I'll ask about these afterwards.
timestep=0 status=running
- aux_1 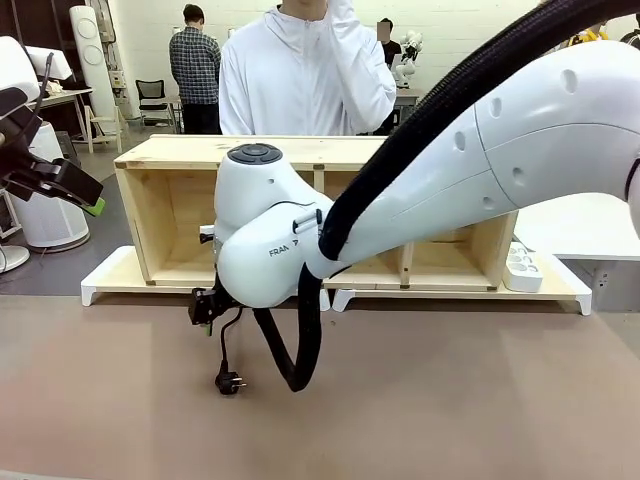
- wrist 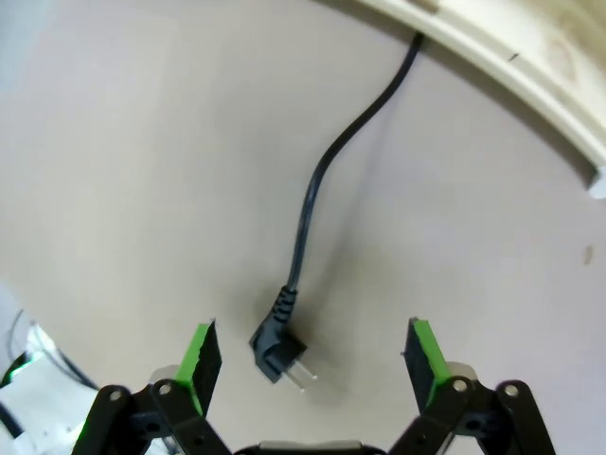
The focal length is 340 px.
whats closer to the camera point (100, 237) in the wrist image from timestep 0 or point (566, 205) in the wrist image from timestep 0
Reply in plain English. Closer: point (566, 205) in the wrist image from timestep 0
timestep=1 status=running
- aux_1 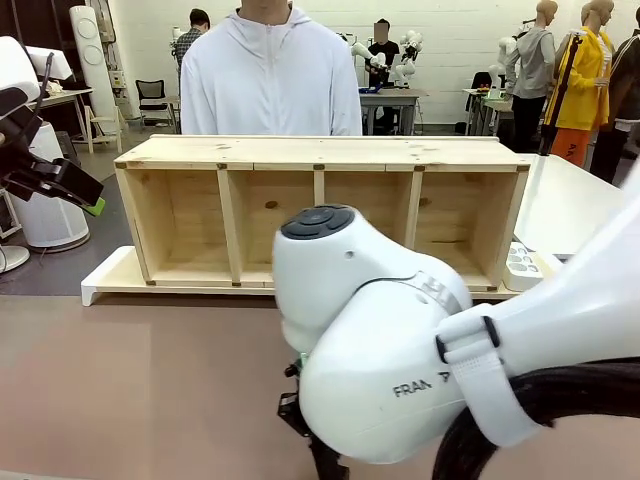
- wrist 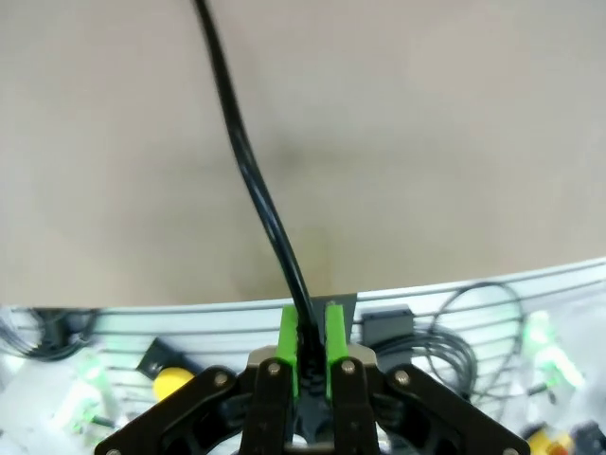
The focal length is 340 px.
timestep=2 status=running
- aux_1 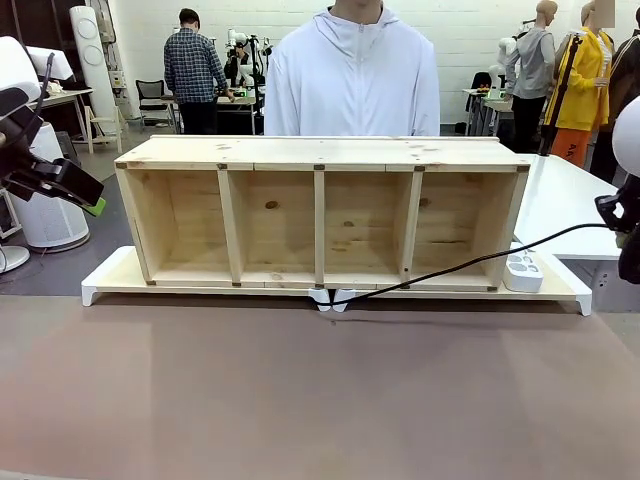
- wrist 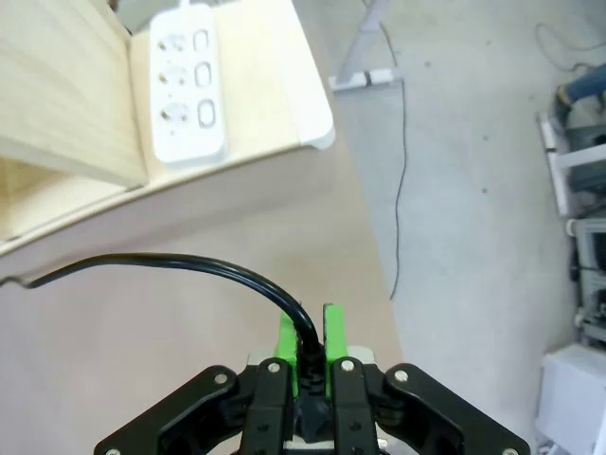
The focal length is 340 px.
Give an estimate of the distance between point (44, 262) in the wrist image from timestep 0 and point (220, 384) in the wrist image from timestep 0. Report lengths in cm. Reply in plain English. It comes to 21.8 centimetres.
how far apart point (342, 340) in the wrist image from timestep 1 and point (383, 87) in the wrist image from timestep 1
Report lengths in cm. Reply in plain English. Roughly 14.2 centimetres in a straight line.
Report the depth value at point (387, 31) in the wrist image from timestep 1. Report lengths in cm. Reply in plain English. I'd say 17.3 centimetres.
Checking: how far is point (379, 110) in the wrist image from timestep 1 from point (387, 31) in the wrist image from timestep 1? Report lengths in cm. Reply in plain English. They're about 4.9 centimetres apart.
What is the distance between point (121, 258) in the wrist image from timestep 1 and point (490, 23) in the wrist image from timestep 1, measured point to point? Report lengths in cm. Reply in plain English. Approximately 29.0 centimetres.
